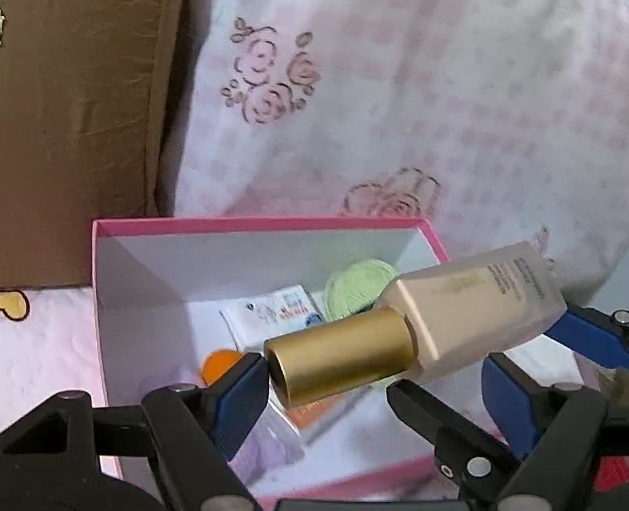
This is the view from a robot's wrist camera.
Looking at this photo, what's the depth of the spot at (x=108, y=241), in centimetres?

34.4 cm

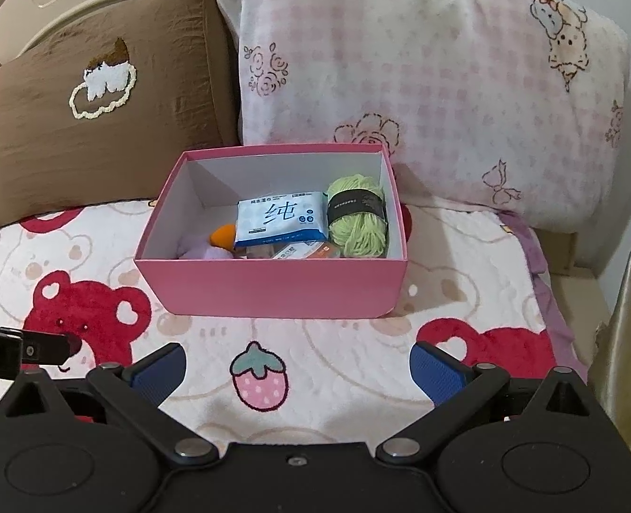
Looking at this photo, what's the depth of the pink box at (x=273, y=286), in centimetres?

36.3 cm

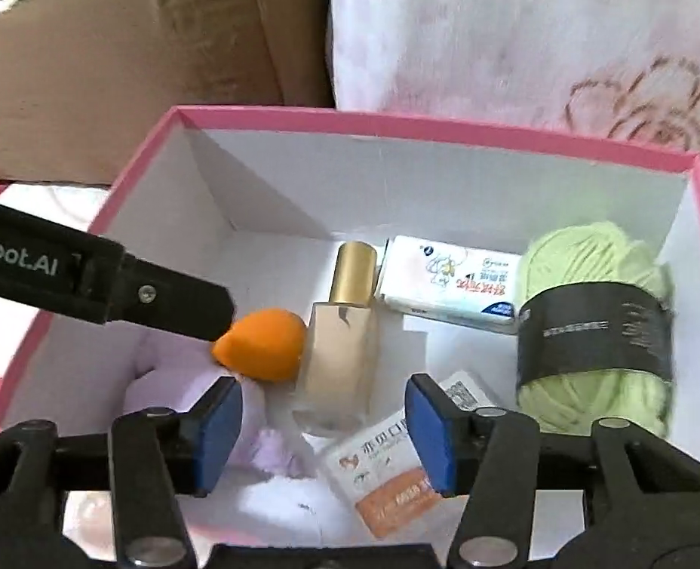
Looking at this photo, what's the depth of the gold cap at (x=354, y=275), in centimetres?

31.6 cm

